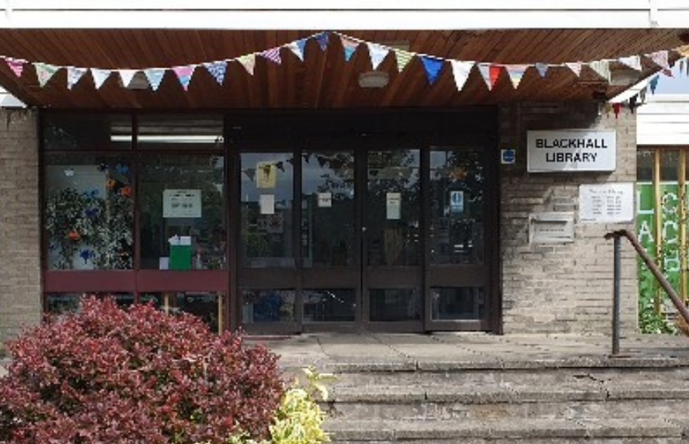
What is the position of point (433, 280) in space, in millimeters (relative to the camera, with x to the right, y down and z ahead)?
(923, 607, 9713)

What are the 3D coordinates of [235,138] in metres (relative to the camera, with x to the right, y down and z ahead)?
(-1.13, -0.87, 9.66)

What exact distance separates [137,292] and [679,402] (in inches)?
211

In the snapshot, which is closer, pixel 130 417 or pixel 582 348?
pixel 130 417

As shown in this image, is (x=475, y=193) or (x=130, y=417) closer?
(x=130, y=417)

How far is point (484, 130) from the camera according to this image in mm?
9745

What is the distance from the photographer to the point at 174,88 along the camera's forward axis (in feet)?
28.8

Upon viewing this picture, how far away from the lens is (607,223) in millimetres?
9576

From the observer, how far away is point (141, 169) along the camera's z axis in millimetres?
9581

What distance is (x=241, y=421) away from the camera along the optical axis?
3.95m

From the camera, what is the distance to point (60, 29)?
691 centimetres

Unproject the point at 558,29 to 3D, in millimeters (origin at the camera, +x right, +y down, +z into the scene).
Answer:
(1631, -1460, 7093)

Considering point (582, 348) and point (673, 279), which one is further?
point (673, 279)

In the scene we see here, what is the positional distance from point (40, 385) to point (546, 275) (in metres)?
6.65

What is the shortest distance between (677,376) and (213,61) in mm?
4602

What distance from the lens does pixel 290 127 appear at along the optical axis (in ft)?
31.8

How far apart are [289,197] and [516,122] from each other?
2.48 m

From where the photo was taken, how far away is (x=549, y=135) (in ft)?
31.3

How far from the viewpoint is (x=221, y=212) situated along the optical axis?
9.64 metres

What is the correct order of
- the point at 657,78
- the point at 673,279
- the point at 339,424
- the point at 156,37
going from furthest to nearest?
the point at 673,279 > the point at 657,78 > the point at 156,37 > the point at 339,424

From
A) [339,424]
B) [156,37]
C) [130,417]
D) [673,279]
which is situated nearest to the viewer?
[130,417]

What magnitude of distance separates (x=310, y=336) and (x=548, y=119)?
10.9 feet

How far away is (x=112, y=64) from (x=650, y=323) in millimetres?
6201
